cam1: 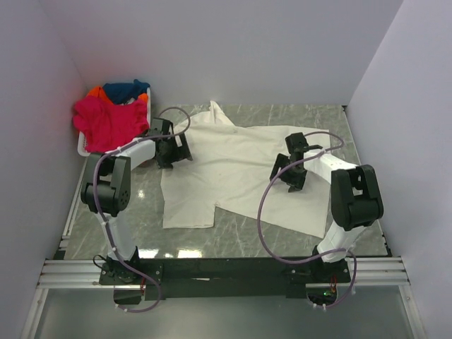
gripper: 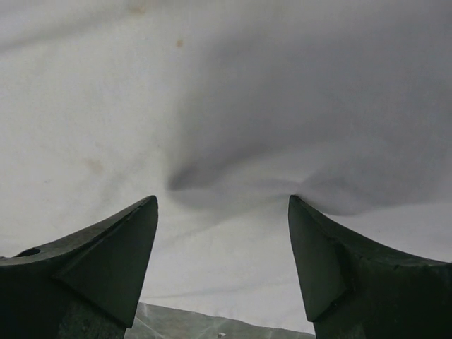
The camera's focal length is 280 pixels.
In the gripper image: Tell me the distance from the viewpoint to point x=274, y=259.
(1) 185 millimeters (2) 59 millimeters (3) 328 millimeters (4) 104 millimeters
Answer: (1)
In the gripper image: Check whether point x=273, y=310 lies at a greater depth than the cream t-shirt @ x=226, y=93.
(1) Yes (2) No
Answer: (1)
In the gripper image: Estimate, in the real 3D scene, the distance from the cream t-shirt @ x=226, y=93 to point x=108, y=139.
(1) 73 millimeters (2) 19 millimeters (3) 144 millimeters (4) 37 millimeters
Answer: (1)
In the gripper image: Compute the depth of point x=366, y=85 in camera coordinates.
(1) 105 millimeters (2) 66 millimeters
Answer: (1)
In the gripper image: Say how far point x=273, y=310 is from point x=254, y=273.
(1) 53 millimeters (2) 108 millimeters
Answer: (1)
